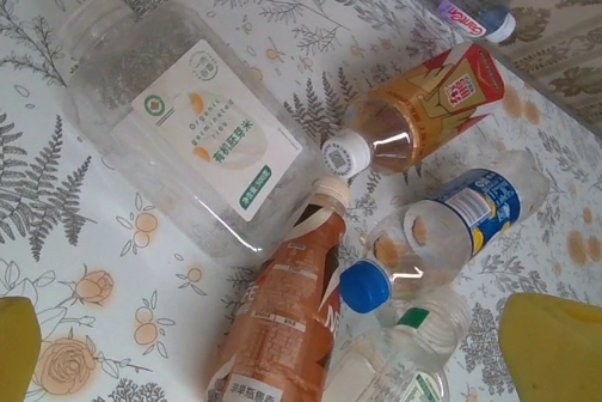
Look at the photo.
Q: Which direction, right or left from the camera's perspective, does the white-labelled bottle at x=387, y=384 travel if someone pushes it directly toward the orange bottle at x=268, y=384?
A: Left
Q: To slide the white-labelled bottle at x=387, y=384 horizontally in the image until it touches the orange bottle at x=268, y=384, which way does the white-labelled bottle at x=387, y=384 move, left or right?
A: Left
